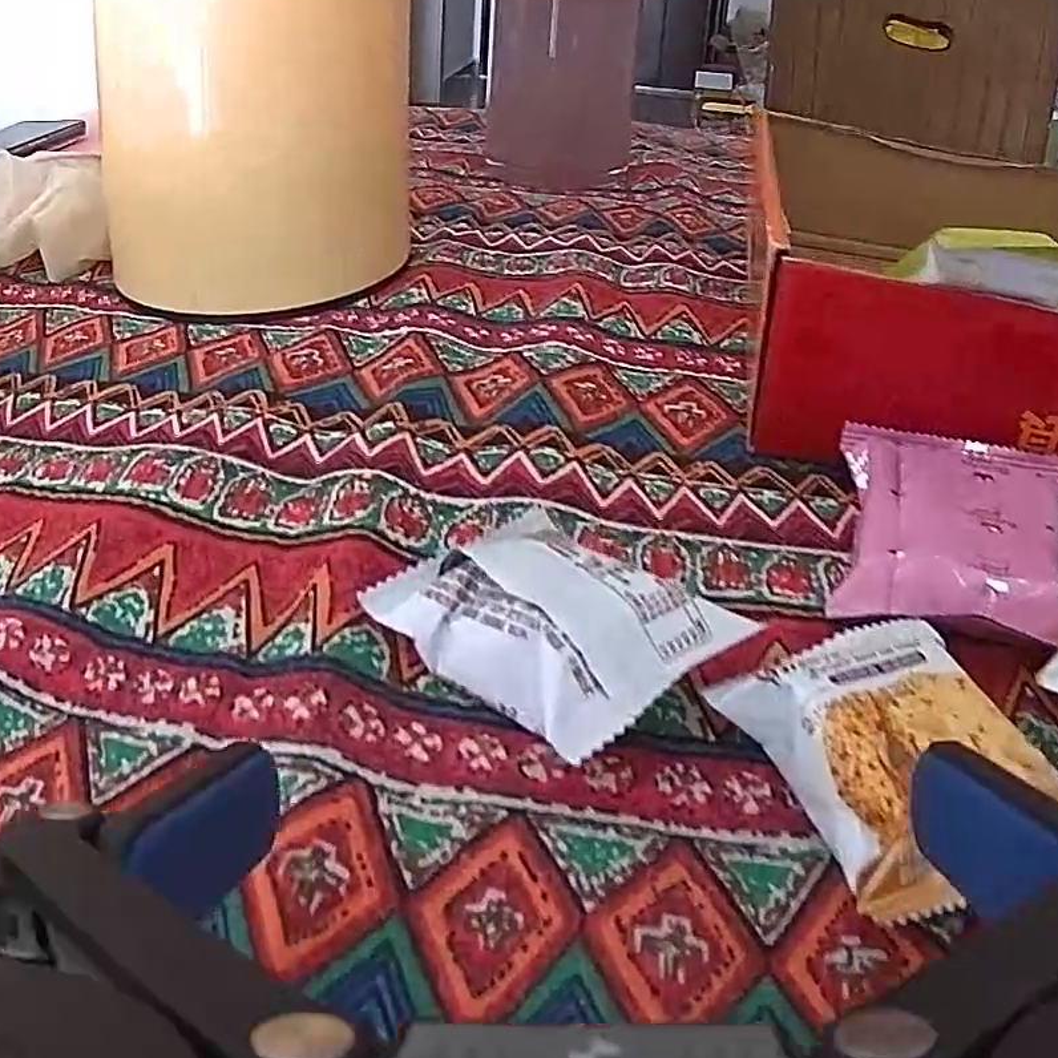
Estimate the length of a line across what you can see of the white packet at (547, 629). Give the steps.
Real span: about 4.3 cm
Edge pixels: (494, 709), (598, 554)
Apparent span = sqrt((598 - 494)^2 + (709 - 554)^2) = 187 px
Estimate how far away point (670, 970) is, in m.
0.168
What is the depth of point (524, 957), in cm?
17.0
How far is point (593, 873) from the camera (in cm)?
18.6
